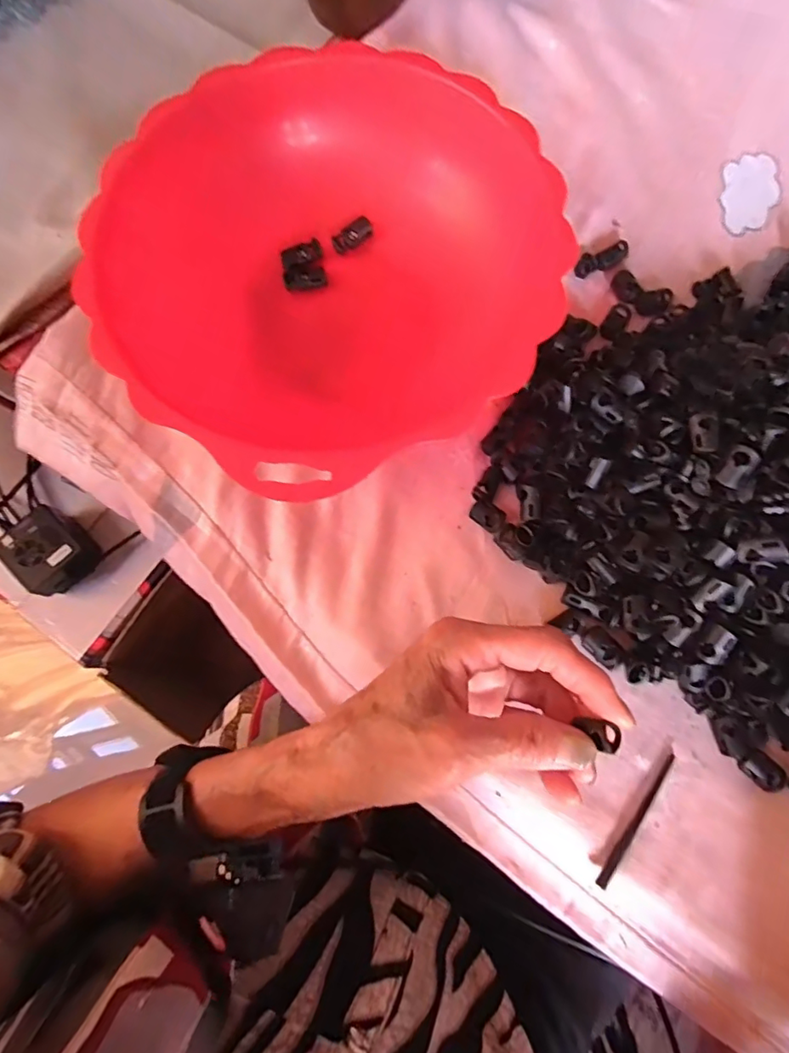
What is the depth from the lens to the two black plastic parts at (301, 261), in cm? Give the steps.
Opposite edges: (311, 238), (310, 291)
Actual size across the line of sight: about 3.4 cm
Apparent size = sqrt((311 - 310)^2 + (291 - 238)^2) = 53 px
Focal length: about 530 px
Distance from the camera = focal length * actual size / apparent size = 530 * 3.4 / 53 = 34.0 cm
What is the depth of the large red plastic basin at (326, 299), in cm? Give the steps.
Opposite edges: (74, 271), (569, 271)
Actual size across the line of sight: about 27.8 cm
Apparent size = 569 - 74 = 495 px
Distance from the camera = focal length * actual size / apparent size = 530 * 27.8 / 495 = 29.8 cm
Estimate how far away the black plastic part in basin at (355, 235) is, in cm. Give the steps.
Opposite edges: (334, 250), (370, 222)
Actual size across the line of sight: about 3.0 cm
Apparent size = sqrt((370 - 334)^2 + (250 - 222)^2) = 46 px
Distance from the camera = focal length * actual size / apparent size = 530 * 3.0 / 46 = 34.6 cm
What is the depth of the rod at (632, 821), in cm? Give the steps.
Opposite edges: (672, 751), (597, 887)
Actual size across the line of sight: about 7.6 cm
Apparent size = sqrt((672 - 597)^2 + (887 - 751)^2) = 155 px
Distance from the camera = focal length * actual size / apparent size = 530 * 7.6 / 155 = 26.0 cm
